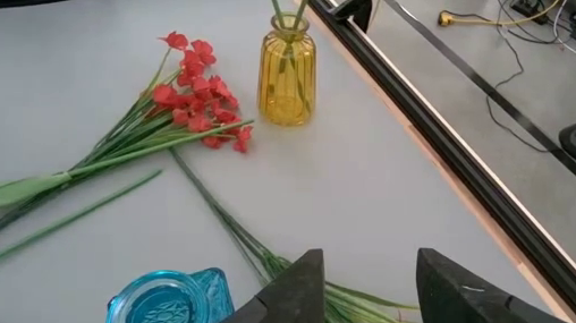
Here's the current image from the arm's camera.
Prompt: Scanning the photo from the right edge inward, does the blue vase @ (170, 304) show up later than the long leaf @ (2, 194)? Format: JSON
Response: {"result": "no"}

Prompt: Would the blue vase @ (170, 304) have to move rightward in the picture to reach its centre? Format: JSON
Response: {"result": "yes"}

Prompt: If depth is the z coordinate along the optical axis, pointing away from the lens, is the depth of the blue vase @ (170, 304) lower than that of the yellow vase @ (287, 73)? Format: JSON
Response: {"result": "yes"}

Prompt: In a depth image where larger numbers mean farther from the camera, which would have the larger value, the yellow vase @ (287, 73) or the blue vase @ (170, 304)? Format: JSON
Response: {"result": "the yellow vase"}

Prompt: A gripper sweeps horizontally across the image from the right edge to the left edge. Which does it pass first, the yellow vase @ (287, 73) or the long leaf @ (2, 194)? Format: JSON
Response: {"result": "the yellow vase"}

